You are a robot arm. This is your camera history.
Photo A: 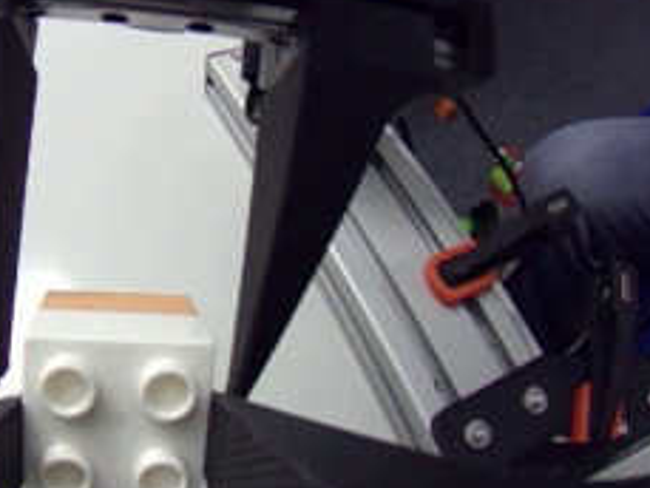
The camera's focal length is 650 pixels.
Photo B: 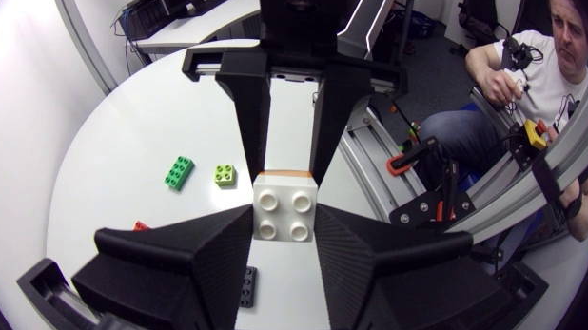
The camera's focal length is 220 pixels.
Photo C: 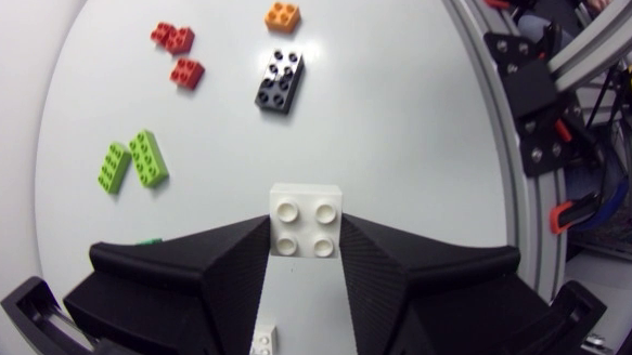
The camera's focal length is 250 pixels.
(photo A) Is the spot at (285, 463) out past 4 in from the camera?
No.

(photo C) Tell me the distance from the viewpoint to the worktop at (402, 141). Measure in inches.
8.9

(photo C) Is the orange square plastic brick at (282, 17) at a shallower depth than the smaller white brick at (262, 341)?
No.

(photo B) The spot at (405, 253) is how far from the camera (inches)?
1.5

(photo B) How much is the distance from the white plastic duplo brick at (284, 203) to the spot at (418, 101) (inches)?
68.2

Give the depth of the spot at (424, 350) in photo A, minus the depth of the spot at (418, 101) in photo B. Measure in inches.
-43.6

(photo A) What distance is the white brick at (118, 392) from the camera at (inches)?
3.8

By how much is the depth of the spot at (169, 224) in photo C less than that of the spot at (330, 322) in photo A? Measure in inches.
5.1

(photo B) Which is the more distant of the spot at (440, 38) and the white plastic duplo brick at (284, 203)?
spot at (440, 38)

